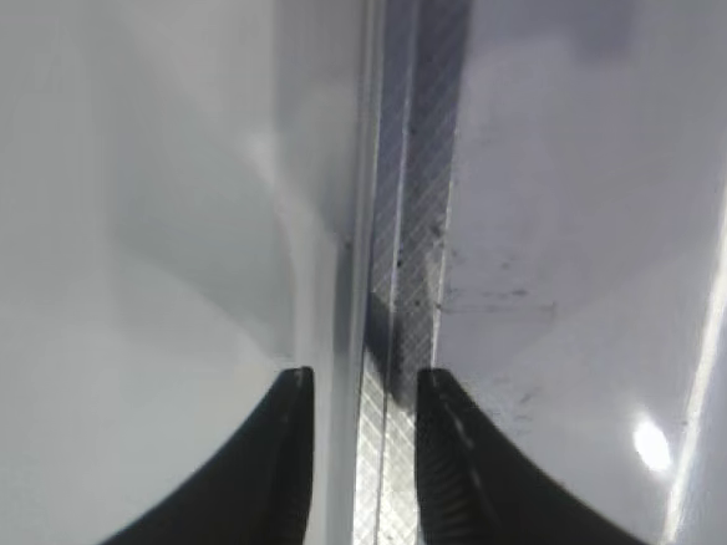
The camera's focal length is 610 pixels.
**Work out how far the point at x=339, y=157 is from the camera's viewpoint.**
~0.114 m.

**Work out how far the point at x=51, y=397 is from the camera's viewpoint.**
~0.119 m.

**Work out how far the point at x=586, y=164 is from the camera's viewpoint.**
~0.123 m.

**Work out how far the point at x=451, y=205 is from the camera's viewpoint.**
~0.120 m.

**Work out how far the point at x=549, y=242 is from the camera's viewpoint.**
~0.127 m.

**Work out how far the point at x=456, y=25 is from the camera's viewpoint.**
~0.109 m.

